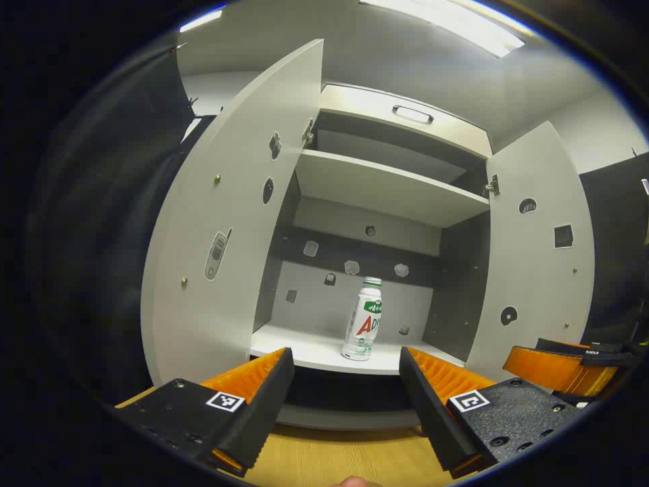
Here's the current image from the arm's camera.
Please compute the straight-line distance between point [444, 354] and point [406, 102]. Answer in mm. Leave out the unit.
793
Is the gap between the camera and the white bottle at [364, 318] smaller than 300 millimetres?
No.
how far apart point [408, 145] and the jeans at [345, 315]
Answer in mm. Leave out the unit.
Not in this picture.
